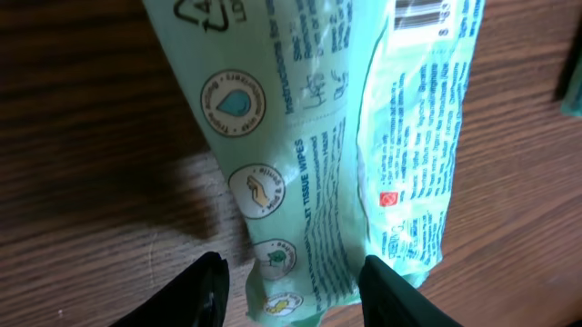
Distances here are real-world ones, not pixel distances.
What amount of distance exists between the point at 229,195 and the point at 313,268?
0.118 ft

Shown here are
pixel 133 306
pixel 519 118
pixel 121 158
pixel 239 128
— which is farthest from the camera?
pixel 519 118

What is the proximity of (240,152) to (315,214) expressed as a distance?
0.028 metres

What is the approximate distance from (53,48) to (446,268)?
19.3 centimetres

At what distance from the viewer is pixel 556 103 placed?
131 mm

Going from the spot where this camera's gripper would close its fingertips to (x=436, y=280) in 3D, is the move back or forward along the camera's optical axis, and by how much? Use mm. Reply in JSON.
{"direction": "forward", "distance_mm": 73}

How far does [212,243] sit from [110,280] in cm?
3.5

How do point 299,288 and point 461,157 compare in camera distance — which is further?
point 461,157

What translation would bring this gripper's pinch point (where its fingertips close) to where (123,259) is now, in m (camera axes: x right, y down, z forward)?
(-0.055, -0.002, 0.001)

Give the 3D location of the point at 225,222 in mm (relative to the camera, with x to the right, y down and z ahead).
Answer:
(-23, 20, 103)

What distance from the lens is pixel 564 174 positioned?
16.2cm

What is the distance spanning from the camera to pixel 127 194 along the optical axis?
87 mm

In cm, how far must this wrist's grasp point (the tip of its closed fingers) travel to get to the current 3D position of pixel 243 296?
4.0

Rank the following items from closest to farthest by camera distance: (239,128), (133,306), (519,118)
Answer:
(239,128) → (133,306) → (519,118)

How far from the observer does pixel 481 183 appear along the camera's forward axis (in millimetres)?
140

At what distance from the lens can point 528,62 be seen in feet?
0.374

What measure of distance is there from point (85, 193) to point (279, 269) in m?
0.059

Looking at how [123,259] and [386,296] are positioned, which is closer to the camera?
[386,296]

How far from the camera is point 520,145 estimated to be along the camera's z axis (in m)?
0.137

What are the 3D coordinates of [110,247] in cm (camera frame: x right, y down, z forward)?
(-5.8, 2.6, 9.3)

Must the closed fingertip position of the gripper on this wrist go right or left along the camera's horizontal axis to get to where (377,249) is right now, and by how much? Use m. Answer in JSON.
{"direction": "right", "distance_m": 0.031}

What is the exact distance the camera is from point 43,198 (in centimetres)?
8.0

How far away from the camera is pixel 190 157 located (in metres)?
0.088

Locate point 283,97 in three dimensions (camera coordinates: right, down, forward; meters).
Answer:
(-0.002, -0.014, 0.060)

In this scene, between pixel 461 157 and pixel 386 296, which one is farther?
pixel 461 157

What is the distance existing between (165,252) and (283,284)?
0.043 m

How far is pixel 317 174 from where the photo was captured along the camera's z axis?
7.3cm
